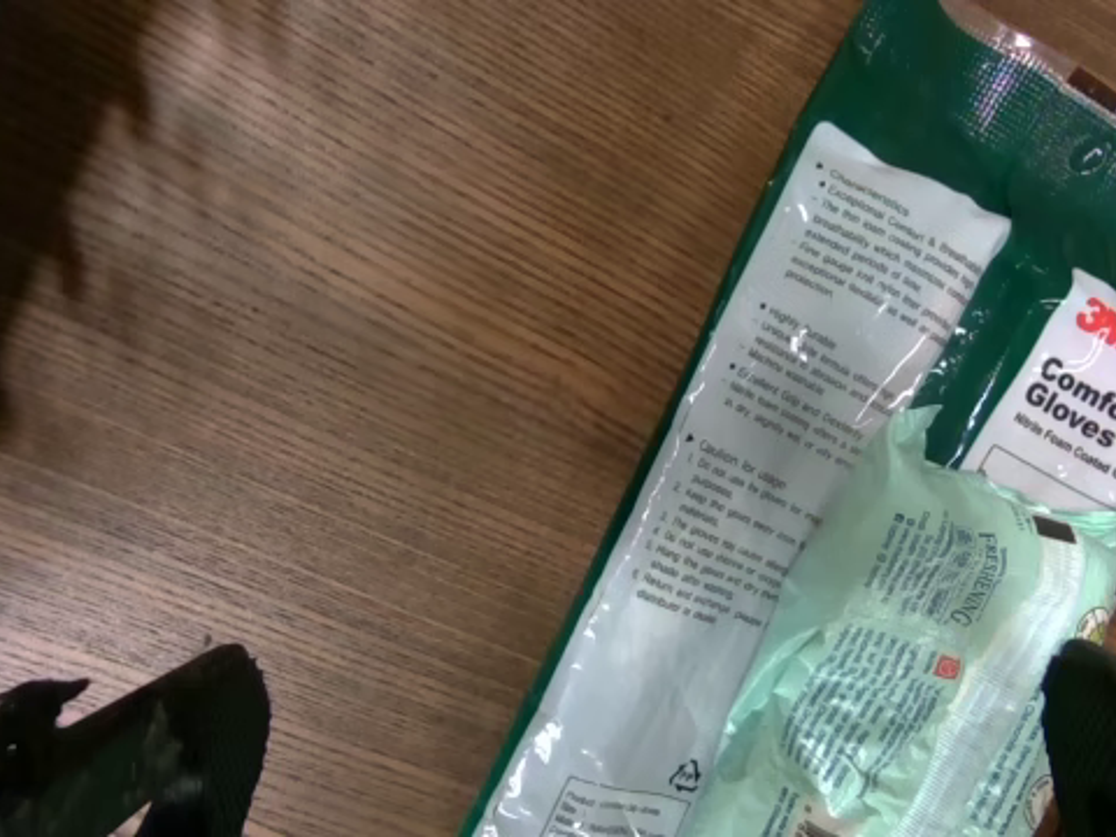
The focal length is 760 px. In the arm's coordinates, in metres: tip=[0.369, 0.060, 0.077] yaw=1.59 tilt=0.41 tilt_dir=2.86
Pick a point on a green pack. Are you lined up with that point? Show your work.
Green pack: pixel (1012, 266)
Where the gripper would land: (613, 547)
Error right in the picture ≈ 0.092 m
Error up in the picture ≈ 0.064 m
Picture right, in the arm's axes = (cos(yaw), sin(yaw)) = (cos(1.59), sin(1.59)) = (-0.019, 1.000)
Picture up, in the arm's axes = (-sin(yaw), cos(yaw)) = (-1.000, -0.019)
Move = error right × picture right + error up × picture up = 0.092 × (-0.019, 1.000) + 0.064 × (-1.000, -0.019) = (-0.066, 0.091) m
Goal = tip + move = (0.369, 0.060) + (-0.066, 0.091) = (0.303, 0.151) m
Distance to move = √((-0.066)² + 0.091²) = 0.112 m
Lined up (within 0.02 m)? 0.112 ≥ 0.02, so no
